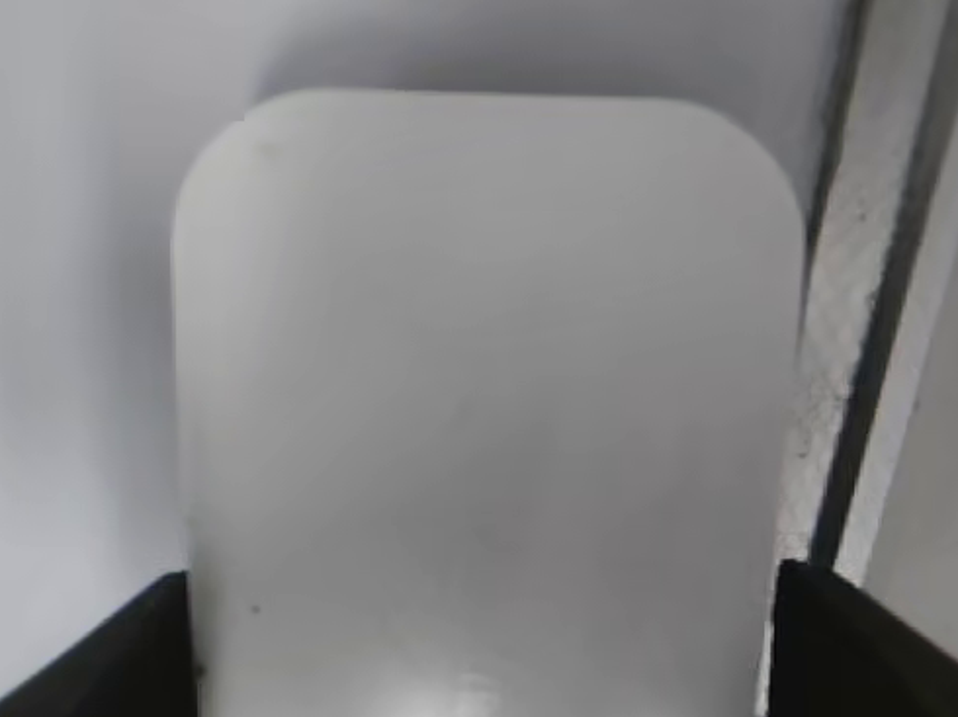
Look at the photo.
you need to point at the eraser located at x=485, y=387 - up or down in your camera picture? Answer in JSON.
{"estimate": "up"}
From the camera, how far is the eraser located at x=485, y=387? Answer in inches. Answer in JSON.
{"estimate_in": 3.8}
